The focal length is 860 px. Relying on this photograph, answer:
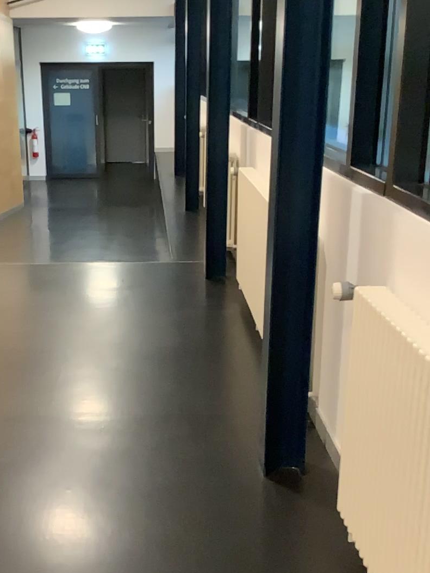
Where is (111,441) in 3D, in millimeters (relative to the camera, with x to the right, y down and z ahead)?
(-418, 629, 3449)

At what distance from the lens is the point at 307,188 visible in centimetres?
302

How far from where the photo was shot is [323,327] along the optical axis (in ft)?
10.4

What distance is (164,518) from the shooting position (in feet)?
9.38

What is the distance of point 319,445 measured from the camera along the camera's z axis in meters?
3.31

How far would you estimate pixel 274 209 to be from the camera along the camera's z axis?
3.08m

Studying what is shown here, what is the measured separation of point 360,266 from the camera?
3012mm

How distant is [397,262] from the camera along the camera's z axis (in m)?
2.56

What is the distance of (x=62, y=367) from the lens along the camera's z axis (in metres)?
4.31

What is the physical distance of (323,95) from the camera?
10.5 ft
